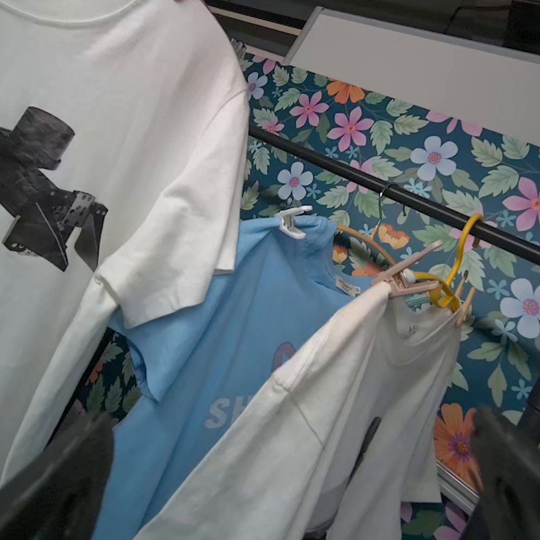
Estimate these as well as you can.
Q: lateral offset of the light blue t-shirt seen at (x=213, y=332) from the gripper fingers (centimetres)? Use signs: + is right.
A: -7.4
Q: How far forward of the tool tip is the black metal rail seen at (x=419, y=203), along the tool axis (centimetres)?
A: 35.1
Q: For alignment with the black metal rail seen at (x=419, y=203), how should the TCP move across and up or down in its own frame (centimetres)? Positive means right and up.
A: (16.6, -9.3)
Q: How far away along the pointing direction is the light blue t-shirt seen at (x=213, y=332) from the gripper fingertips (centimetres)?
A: 22.7
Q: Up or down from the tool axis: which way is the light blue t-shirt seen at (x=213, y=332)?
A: down
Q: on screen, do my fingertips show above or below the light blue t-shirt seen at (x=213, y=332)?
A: below
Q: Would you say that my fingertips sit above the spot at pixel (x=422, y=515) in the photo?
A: yes
